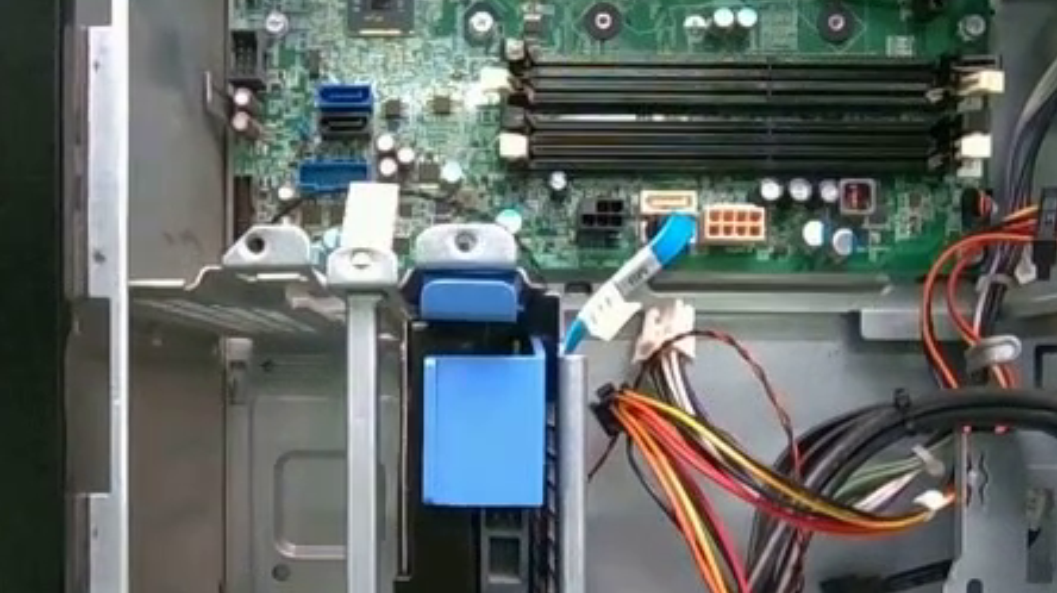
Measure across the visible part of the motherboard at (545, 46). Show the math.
Actual size ≈ 24.1 cm
Opposite edges: (232, 46), (986, 46)
Apparent size = 986 − 232 = 754 px
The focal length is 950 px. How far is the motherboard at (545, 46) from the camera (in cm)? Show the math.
Distance = focal length × actual size / apparent size = 950 × 24.1 / 754 = 30.4 cm
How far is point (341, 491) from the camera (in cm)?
31.7
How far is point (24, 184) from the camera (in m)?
0.146
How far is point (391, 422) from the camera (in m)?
0.166
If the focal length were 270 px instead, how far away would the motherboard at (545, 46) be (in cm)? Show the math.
Distance = focal length × actual size / apparent size = 270 × 24.1 / 754 = 8.6 cm
